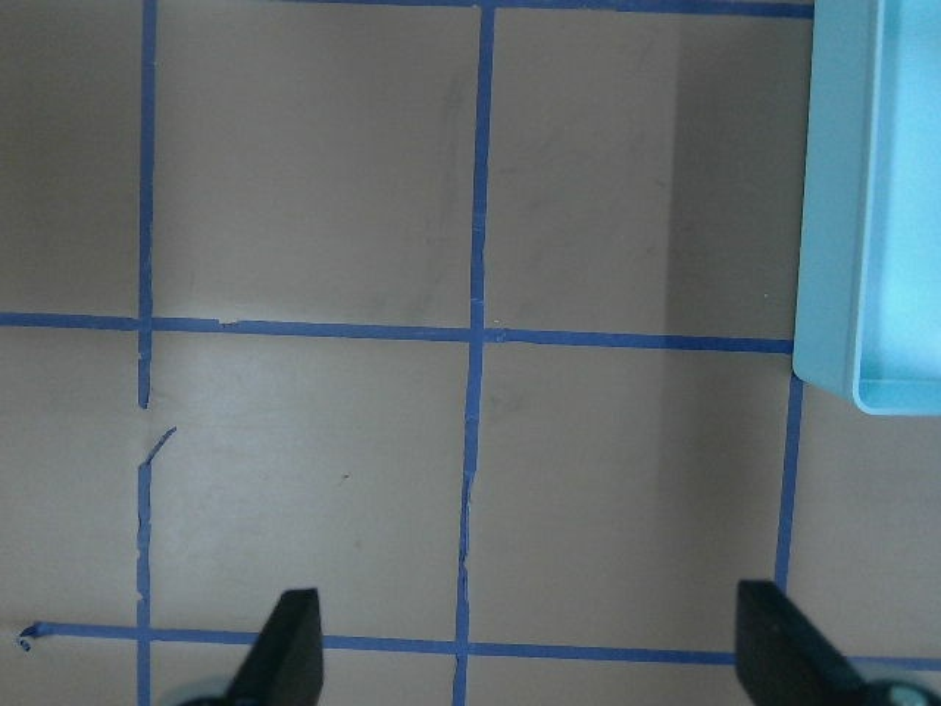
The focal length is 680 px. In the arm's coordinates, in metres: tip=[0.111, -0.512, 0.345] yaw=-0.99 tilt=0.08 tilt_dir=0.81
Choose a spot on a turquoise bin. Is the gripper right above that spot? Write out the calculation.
Turquoise bin: at (838, 219)
Going straight down, the gripper lands at: (500, 422)
Gap right in the picture: about 0.216 m
Gap up in the picture: about 0.137 m
Picture right, in the arm's axes = (cos(yaw), sin(yaw)) = (cos(-0.99), sin(-0.99)) = (0.549, -0.836)
Picture up, in the arm's axes = (-sin(yaw), cos(yaw)) = (0.836, 0.549)
Move = gap right * picture right + gap up * picture up = 0.216 * (0.549, -0.836) + 0.137 * (0.836, 0.549) = (0.233, -0.105) m
Target = tip + move = (0.111, -0.512) + (0.233, -0.105) = (0.344, -0.617) m
Length of the move = sqrt(0.233^2 + (-0.105)^2) = 0.256 m
Lined up (within 0.02 m)? 0.256 >= 0.02, so no
